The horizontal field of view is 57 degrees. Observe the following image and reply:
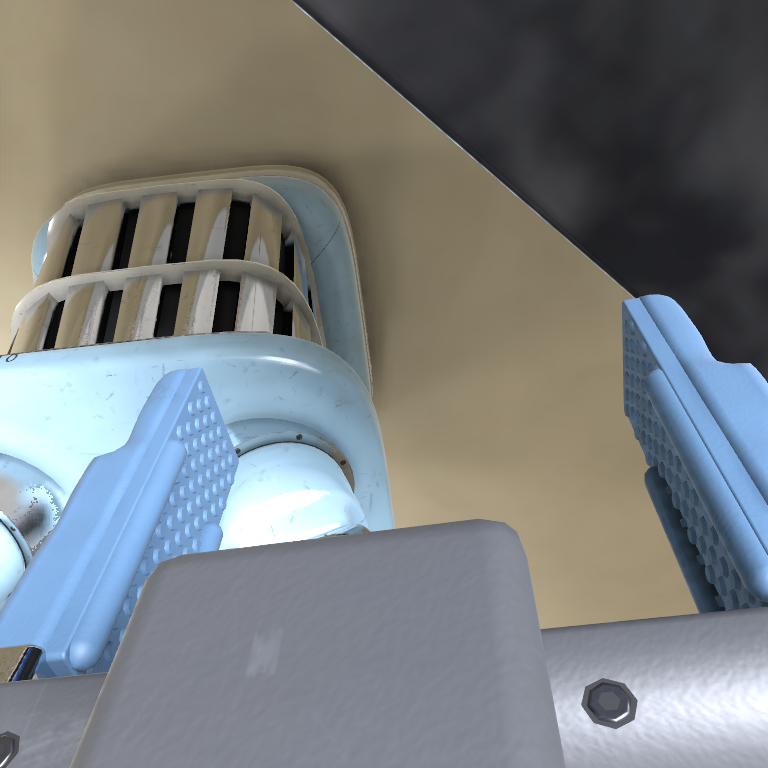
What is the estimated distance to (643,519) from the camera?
4.741 ft

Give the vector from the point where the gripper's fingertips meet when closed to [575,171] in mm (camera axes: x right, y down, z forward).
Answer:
(53, -68, 63)

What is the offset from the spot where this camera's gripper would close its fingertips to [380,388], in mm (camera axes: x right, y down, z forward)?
(-13, 7, 1104)

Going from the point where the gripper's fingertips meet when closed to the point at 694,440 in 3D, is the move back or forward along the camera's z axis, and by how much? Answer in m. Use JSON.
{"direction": "back", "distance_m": 0.053}

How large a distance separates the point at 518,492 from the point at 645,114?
1.237 meters

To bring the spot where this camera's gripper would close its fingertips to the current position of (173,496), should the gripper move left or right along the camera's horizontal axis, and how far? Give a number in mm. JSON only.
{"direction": "left", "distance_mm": 46}

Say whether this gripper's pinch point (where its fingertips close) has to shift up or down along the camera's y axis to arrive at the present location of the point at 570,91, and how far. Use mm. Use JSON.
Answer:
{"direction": "up", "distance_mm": 88}

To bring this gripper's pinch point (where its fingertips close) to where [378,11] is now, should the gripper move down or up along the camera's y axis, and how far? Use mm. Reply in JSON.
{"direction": "up", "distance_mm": 105}

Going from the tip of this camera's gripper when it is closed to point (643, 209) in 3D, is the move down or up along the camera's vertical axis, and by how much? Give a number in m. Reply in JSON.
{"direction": "up", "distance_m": 0.057}

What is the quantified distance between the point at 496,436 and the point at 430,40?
45.62 inches

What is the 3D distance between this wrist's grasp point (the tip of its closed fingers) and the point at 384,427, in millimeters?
1152

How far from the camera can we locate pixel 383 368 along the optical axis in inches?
48.83

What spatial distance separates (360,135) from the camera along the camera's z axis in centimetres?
103.2

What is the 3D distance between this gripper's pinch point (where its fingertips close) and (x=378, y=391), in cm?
110.7

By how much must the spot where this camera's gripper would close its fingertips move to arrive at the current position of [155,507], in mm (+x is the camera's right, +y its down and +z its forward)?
(-46, 21, -38)

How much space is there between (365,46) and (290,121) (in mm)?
876

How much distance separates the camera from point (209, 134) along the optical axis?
3.364 feet

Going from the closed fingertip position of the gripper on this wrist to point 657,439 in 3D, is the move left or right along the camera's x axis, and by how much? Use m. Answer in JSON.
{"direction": "right", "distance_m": 0.045}

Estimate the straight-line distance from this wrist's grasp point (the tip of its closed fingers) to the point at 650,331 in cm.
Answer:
5.2

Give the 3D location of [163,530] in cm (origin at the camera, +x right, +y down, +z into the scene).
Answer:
(-4.0, 2.6, 12.6)
